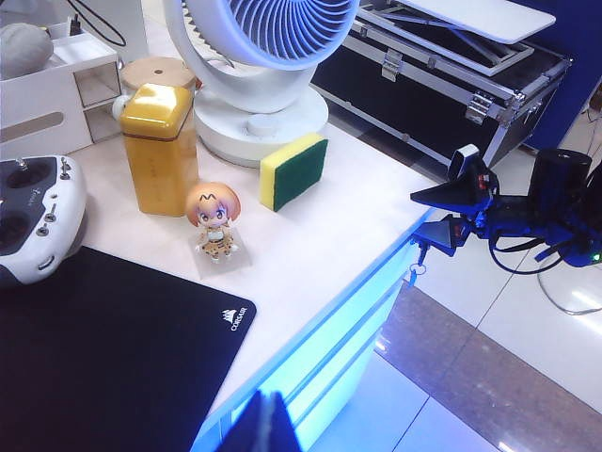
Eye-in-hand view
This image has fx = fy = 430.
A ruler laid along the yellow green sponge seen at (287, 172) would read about 11.1cm.
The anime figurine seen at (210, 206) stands 9.9cm high.
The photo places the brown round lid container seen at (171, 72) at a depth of 61.7cm.
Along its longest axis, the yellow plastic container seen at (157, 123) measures 15.2cm.
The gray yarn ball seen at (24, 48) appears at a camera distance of 48.5cm.
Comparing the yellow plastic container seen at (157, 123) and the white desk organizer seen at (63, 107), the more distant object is the white desk organizer.
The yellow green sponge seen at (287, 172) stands 7.1cm high.
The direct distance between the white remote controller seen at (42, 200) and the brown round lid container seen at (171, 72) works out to 27.1cm.
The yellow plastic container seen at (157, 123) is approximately 7.6cm in width.
